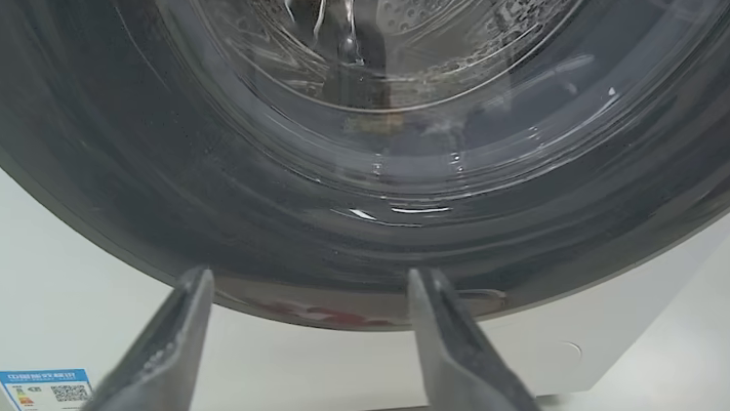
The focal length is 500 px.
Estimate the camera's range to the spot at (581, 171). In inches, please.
12.6 inches

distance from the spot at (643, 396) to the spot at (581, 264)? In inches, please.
18.8 inches

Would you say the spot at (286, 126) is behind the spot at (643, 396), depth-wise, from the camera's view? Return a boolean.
false

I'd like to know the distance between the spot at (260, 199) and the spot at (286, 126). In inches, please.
1.8 inches

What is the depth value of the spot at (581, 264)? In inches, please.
13.3 inches

